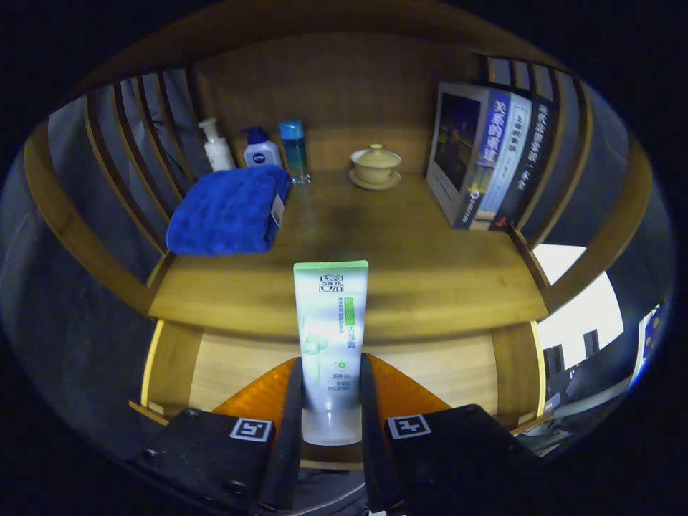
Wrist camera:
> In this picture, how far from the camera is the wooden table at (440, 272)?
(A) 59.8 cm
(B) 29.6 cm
(B)
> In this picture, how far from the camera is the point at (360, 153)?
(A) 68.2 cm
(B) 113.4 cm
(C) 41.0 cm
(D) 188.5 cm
(C)
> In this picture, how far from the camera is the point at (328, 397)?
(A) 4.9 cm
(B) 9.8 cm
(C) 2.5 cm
(B)
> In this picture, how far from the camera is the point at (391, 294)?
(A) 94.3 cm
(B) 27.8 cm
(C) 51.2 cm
(B)
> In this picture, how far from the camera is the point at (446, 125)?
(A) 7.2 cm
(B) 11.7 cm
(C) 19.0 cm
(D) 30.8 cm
(D)
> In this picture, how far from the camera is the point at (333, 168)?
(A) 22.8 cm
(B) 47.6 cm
(B)
